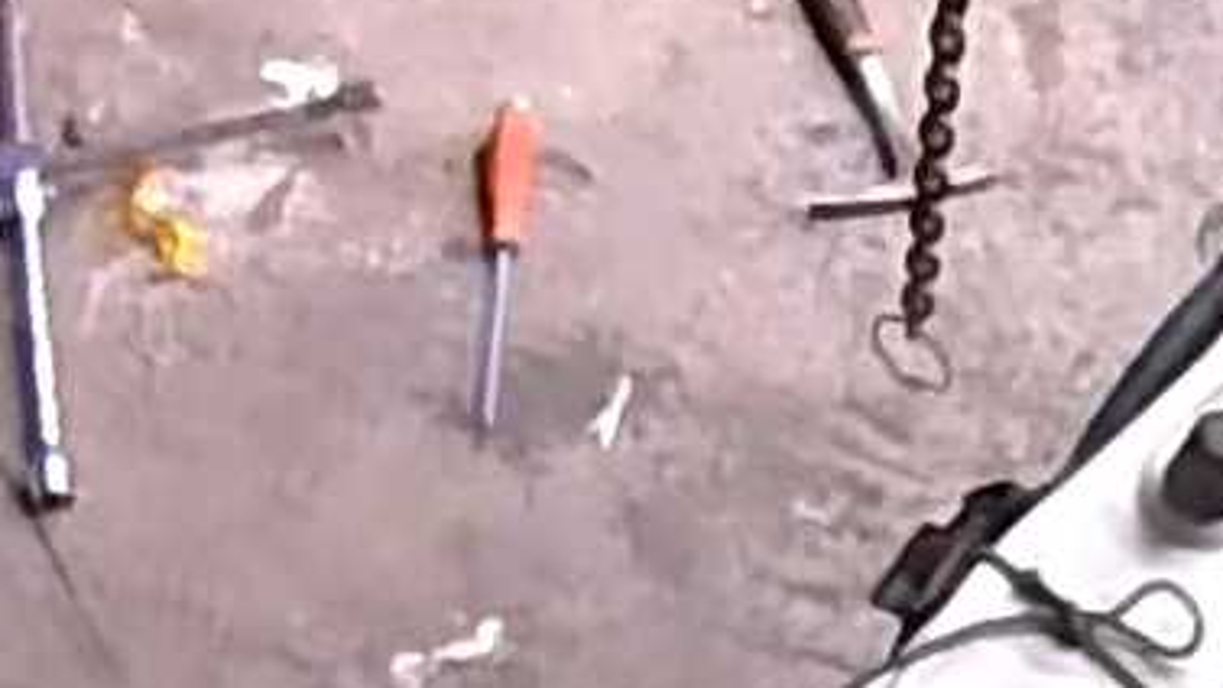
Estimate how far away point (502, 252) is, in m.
1.625
